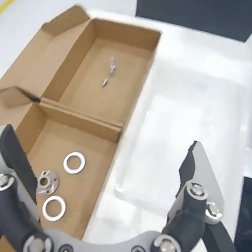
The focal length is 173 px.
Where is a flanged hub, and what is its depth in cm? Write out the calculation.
Pixel: (46, 182)
Endpoints: (46, 195), (49, 170)
Span in the image = √((49 - 46)² + (195 - 170)²) = 25 px
Actual span ≈ 5.6 cm
Distance = focal length · actual span / span in the image = 173 · 5.6 / 25 = 38.8 cm
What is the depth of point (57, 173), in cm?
40.6
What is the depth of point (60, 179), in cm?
39.9
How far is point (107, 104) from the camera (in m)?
0.467
